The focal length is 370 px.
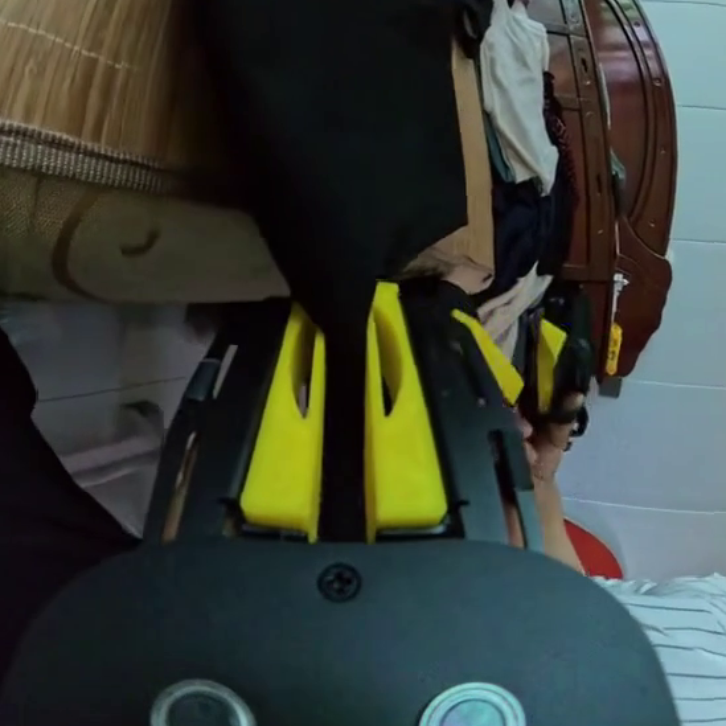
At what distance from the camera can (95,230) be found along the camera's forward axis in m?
0.13

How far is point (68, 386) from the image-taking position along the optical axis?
0.59m

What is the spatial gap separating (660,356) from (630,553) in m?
1.01

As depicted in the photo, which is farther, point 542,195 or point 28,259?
point 542,195

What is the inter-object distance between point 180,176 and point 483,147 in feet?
2.34

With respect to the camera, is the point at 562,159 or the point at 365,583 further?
the point at 562,159

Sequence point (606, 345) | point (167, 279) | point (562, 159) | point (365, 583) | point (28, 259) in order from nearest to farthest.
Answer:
point (365, 583)
point (28, 259)
point (167, 279)
point (562, 159)
point (606, 345)

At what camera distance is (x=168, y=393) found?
786 millimetres

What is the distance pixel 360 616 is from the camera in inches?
1.95

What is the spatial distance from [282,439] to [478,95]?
0.81m

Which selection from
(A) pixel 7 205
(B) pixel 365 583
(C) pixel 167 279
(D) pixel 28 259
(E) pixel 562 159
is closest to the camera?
(B) pixel 365 583

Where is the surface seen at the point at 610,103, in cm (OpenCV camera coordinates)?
(105.0, -99.3, 108.4)

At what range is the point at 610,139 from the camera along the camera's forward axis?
1128 millimetres

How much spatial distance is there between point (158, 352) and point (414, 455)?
2.678ft

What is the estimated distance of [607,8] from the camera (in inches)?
37.27

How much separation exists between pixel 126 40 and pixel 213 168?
7.5cm

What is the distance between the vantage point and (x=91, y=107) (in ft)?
0.31

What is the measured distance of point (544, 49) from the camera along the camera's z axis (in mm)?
806

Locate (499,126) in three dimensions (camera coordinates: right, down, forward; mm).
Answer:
(306, -494, 665)

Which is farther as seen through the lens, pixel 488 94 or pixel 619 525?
pixel 619 525

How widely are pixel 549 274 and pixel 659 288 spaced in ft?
2.18

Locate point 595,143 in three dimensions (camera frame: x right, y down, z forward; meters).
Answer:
(0.900, -0.773, 1.081)

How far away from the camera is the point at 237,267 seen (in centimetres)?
23.0
